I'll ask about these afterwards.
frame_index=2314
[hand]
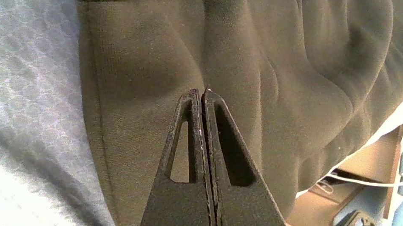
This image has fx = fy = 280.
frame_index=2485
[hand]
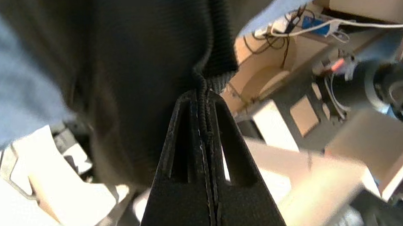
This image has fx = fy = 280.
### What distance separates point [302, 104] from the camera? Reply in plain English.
Roughly 51 cm from the viewpoint.

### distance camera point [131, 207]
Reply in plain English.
About 38 cm.

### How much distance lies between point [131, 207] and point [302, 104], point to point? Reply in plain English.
Approximately 34 cm.

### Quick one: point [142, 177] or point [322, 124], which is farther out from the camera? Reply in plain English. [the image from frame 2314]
The farther one is point [322, 124].

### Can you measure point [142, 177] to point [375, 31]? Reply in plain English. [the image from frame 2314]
That's roughly 25 cm.

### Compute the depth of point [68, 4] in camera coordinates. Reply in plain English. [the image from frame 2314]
About 12 cm.

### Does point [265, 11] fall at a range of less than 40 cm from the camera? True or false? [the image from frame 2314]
True

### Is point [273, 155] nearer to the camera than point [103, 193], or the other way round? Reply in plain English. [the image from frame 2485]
That's point [273, 155].

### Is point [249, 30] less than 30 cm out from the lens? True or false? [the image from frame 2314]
True

